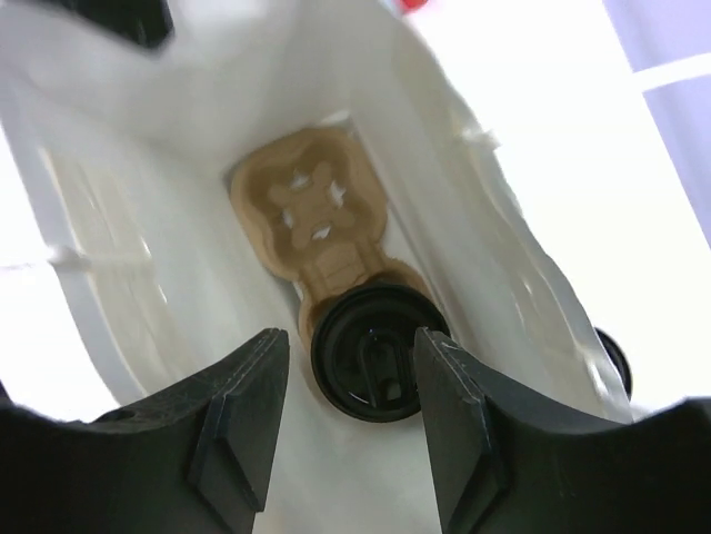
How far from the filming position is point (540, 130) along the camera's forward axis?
468 millimetres

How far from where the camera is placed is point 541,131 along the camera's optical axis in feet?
1.536

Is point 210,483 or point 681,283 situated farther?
point 681,283

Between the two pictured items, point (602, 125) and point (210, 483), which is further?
point (602, 125)

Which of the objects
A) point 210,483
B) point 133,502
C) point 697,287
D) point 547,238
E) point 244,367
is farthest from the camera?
point 697,287

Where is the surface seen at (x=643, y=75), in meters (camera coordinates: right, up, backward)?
(0.352, 0.230, -0.523)

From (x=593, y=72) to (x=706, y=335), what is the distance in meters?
0.331

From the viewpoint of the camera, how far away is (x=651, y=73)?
0.522 m

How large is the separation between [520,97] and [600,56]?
0.425ft

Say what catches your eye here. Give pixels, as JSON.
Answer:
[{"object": "two-hole cup tray", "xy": [311, 206]}]

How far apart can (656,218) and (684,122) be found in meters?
0.124

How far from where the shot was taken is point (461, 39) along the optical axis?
452mm

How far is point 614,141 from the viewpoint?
495 mm

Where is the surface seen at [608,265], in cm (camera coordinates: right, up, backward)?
(28.0, 0.0, -47.6)

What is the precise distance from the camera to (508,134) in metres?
0.456

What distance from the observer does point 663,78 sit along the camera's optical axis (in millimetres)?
516

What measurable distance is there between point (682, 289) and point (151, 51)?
58.3cm

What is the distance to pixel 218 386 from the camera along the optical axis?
0.100 m
